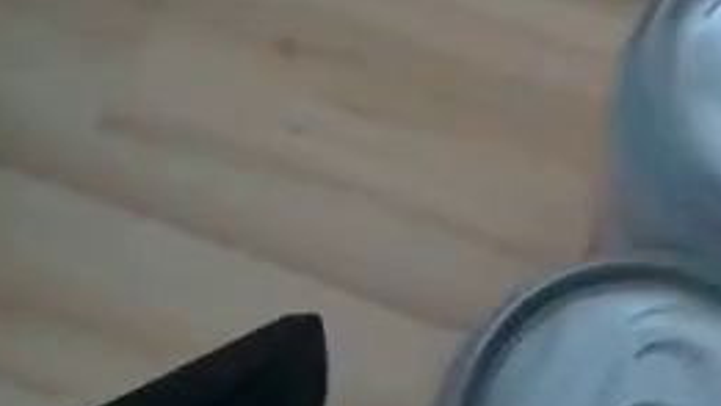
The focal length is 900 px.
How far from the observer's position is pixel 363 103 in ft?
0.93

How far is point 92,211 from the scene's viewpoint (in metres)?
0.29

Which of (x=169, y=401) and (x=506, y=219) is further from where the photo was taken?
(x=506, y=219)

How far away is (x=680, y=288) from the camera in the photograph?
0.13 m

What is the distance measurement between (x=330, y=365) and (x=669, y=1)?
148 mm

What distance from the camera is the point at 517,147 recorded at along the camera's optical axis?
268mm

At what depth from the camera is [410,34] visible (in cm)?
28.9

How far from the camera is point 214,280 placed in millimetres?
271

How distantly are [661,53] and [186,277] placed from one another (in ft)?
0.56

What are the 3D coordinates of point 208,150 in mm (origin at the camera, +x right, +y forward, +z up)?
(-44, 287, 16)

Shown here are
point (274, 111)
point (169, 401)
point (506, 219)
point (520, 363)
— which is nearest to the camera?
point (169, 401)

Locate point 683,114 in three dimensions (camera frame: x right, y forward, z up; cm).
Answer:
(5.1, 13.5, 1.4)

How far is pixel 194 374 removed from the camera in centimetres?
9.2

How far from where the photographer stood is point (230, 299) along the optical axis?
0.27 meters

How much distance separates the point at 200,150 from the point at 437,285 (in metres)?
0.09

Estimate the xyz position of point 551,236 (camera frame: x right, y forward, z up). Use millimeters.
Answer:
(55, 255, -10)

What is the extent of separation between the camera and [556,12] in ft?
0.93

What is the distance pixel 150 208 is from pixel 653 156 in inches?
7.05

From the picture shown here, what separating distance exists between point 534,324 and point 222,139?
17.1cm

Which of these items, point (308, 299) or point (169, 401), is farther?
point (308, 299)

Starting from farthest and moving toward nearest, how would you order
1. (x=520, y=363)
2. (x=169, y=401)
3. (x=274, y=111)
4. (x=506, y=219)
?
(x=274, y=111), (x=506, y=219), (x=520, y=363), (x=169, y=401)

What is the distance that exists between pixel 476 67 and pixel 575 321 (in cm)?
16.1

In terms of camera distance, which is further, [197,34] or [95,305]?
[197,34]
